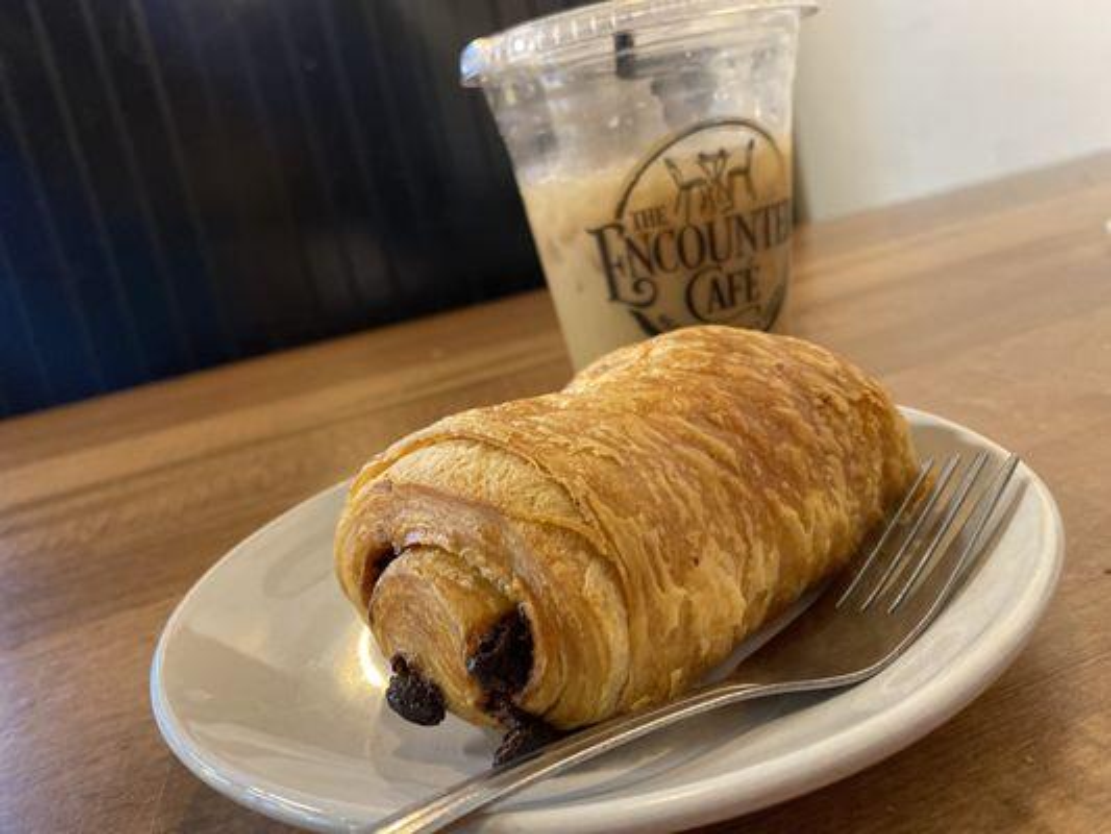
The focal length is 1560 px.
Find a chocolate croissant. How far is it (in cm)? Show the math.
Position in the image: (615, 524)
Opposite edges: (369, 624), (895, 411)
Apparent span = √((895 - 369)² + (624 - 411)²) = 567 px
Real span ≈ 10.5 cm
Distance = focal length · real span / apparent span = 1560 · 10.5 / 567 = 28.9 cm
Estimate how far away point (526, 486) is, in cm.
28.1
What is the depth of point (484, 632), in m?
0.274
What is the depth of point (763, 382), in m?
0.326
